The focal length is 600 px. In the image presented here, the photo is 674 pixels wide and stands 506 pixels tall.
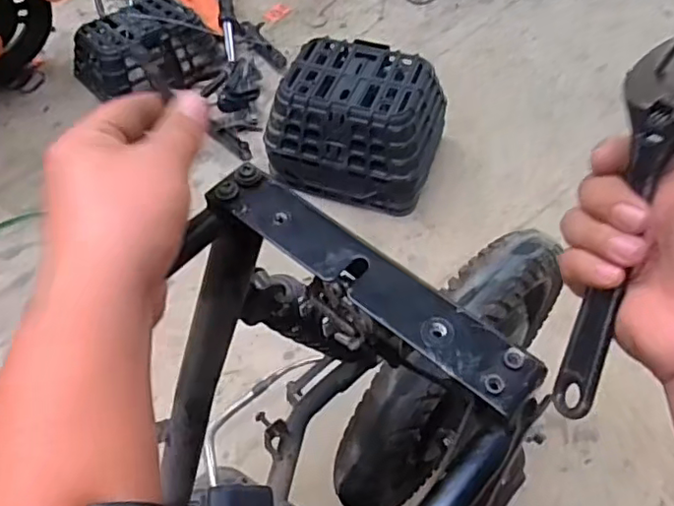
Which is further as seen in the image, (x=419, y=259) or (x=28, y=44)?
(x=28, y=44)

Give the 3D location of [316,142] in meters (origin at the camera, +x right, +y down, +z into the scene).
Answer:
(-0.038, -0.206, 1.120)

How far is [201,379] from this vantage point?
0.463 metres

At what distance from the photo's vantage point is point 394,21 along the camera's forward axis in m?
1.590

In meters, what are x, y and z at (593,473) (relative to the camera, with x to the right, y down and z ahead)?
(0.374, 0.320, 0.880)

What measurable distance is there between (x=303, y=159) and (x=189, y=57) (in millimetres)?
492

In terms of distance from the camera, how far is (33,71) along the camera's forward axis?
1.487m

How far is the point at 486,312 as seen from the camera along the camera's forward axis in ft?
1.820

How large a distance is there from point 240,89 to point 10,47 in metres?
0.550

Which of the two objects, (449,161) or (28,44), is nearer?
(449,161)

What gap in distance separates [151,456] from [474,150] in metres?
1.172

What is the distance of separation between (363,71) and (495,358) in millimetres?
929

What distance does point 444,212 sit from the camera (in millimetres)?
1221

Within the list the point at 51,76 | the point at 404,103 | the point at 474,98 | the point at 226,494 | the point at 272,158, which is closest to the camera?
the point at 226,494

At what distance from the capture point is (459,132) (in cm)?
133.8

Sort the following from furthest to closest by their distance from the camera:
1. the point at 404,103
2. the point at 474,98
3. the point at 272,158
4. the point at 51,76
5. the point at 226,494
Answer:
the point at 51,76
the point at 474,98
the point at 272,158
the point at 404,103
the point at 226,494

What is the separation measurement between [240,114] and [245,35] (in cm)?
28.0

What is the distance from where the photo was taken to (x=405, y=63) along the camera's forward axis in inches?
44.80

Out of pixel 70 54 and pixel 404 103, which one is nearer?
pixel 404 103

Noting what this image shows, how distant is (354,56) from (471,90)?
1.079 ft

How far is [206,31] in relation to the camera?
1.457m

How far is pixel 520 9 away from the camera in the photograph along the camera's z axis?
159.3 centimetres

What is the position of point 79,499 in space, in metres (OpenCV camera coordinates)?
(-0.090, 0.086, 0.210)
